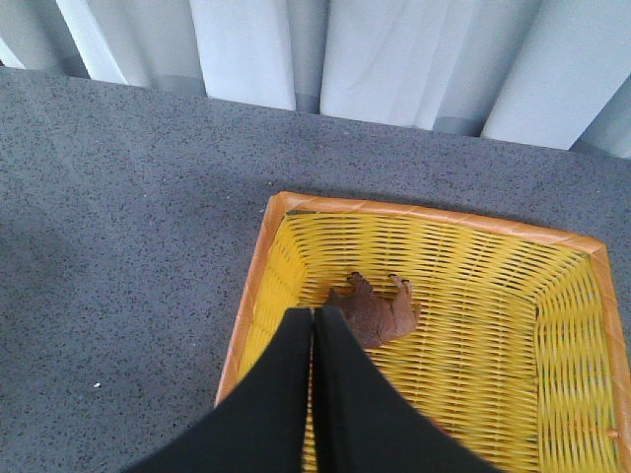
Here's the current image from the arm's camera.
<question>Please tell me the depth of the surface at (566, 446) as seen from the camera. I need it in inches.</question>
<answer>14.3 in.</answer>
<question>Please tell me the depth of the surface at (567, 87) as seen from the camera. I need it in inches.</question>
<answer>17.6 in.</answer>
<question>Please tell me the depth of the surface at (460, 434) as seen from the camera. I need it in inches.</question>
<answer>15.1 in.</answer>
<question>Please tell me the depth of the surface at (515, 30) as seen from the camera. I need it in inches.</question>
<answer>17.4 in.</answer>
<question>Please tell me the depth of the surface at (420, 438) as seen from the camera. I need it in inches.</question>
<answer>2.5 in.</answer>
